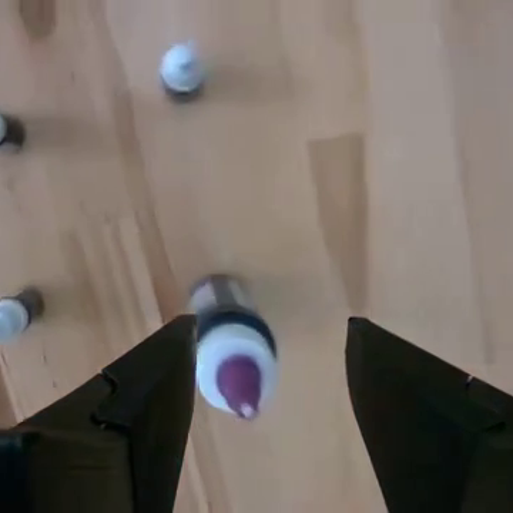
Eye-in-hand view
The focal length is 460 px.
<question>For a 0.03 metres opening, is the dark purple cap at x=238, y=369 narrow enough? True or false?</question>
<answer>true</answer>
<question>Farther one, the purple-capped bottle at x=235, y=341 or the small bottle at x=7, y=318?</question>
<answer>the small bottle</answer>
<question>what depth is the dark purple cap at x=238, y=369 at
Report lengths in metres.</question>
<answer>0.147 metres</answer>
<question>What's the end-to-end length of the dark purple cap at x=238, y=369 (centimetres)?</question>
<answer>1.9 centimetres</answer>
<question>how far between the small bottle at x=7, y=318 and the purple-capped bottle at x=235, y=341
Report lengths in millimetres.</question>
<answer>111 millimetres</answer>
